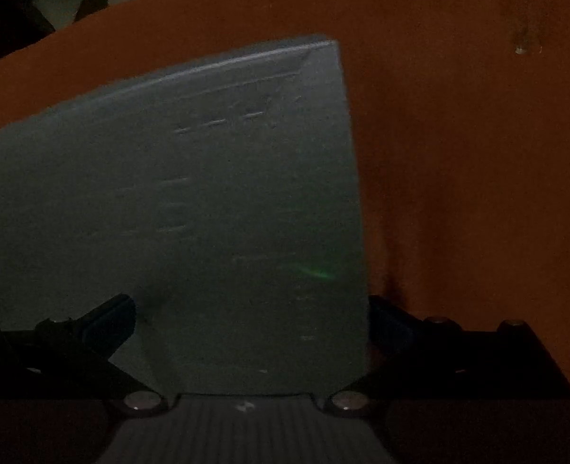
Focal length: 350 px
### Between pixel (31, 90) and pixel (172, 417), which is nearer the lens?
Pixel (172, 417).

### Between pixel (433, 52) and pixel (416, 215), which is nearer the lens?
Pixel (416, 215).

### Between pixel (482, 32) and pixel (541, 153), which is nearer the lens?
Pixel (541, 153).

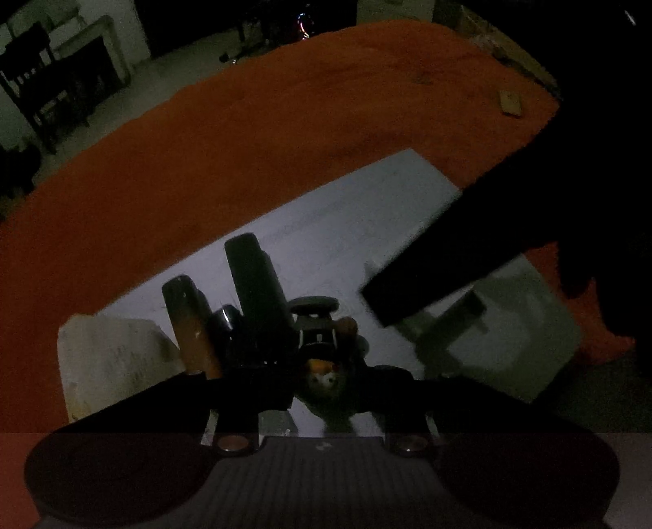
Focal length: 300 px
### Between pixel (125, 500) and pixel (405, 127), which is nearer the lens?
Pixel (125, 500).

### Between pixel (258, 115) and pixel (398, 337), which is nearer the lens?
Pixel (398, 337).

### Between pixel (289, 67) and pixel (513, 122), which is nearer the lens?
Pixel (513, 122).

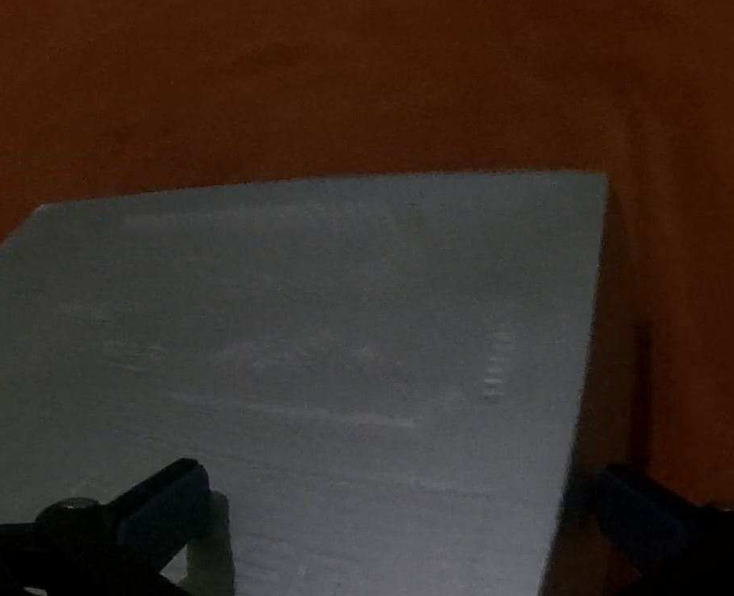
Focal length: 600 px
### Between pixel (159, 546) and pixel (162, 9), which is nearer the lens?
Pixel (159, 546).

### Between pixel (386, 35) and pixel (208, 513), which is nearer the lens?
Pixel (208, 513).

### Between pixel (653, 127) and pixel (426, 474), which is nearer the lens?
Pixel (426, 474).

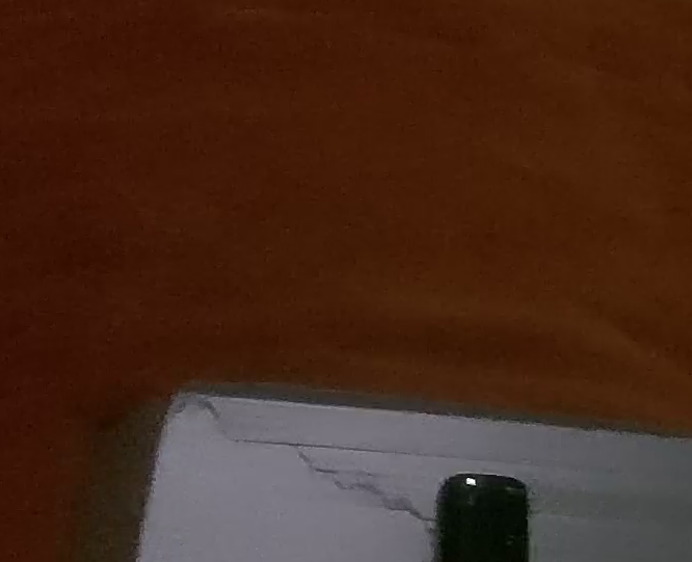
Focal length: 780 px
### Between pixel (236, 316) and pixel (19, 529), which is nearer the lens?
Pixel (19, 529).

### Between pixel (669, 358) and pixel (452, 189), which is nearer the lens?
Pixel (669, 358).

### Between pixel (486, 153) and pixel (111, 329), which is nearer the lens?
Pixel (111, 329).

